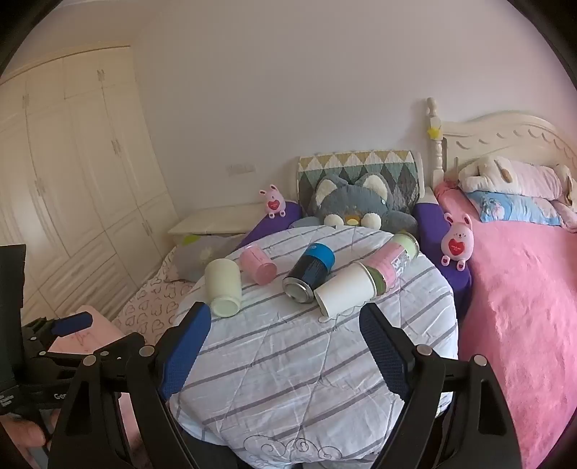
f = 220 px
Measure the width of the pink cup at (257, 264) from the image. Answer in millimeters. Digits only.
55
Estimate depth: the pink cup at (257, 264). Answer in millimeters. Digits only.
449
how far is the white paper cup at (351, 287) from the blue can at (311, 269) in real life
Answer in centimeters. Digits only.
8.5
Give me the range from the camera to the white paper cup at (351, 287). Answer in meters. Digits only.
0.336
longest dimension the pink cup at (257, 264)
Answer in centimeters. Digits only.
8.8
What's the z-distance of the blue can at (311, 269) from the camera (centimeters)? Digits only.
39.3
